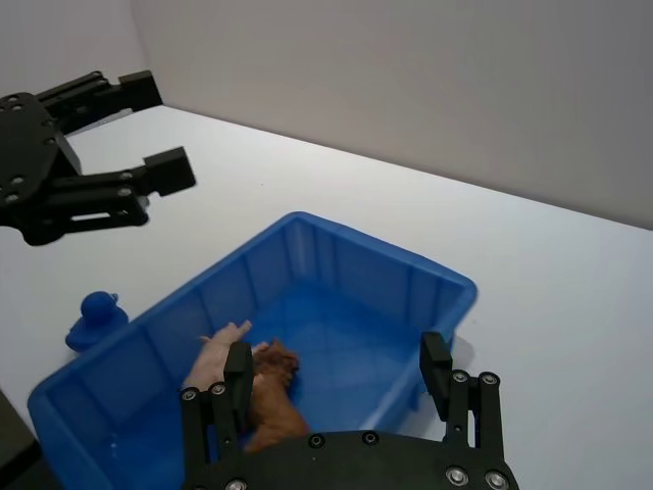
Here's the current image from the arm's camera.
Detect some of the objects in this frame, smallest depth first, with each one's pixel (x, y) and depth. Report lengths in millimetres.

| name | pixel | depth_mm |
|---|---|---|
| brown toy animal | [273, 417] | 261 |
| blue rubber duck | [101, 314] | 342 |
| blue plastic bin | [355, 307] | 364 |

